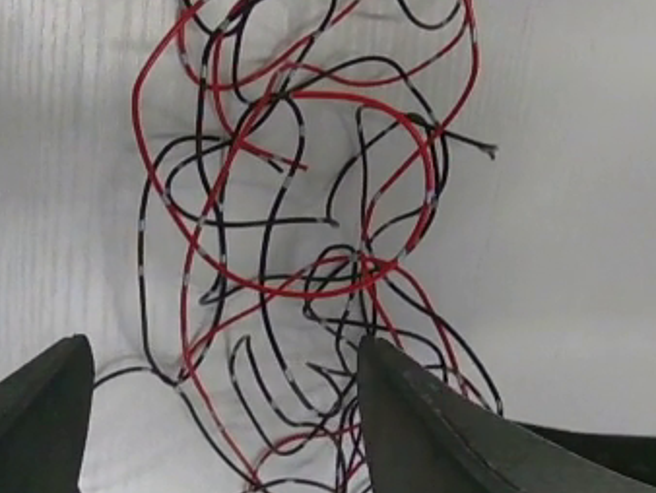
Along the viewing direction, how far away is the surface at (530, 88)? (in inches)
10.7 inches

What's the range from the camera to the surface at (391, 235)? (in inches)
10.2 inches

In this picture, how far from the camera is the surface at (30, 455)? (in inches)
4.0 inches

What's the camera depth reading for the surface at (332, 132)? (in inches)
9.3 inches

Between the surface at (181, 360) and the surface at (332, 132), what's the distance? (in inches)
3.3 inches

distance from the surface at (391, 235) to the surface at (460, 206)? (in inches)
1.2 inches

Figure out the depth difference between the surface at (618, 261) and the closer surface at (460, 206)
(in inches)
2.1 inches

